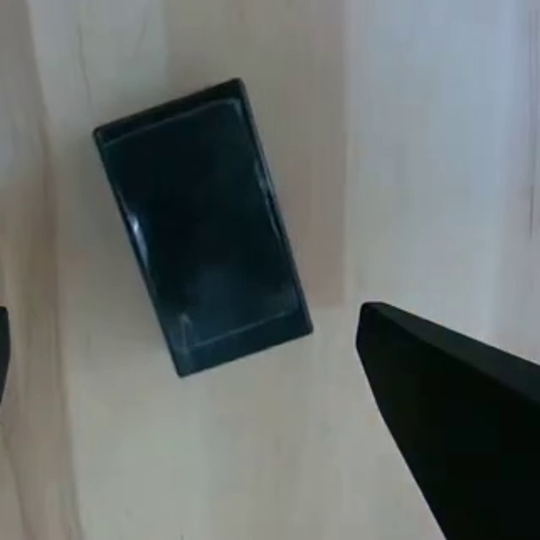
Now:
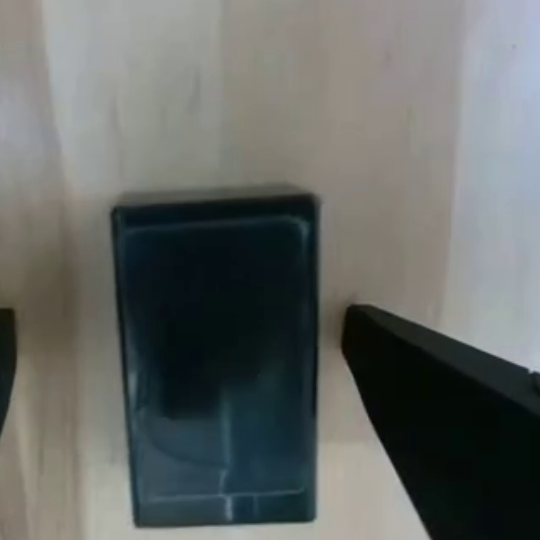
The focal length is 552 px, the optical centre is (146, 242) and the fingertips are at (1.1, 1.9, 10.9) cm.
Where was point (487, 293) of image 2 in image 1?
[377, 151]
